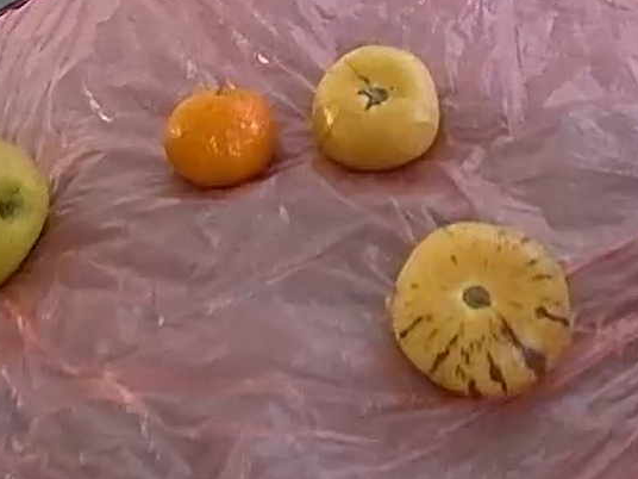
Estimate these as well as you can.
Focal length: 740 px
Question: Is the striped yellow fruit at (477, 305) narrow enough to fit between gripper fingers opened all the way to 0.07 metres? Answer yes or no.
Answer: Yes

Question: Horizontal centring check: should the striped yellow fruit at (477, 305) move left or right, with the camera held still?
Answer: Left

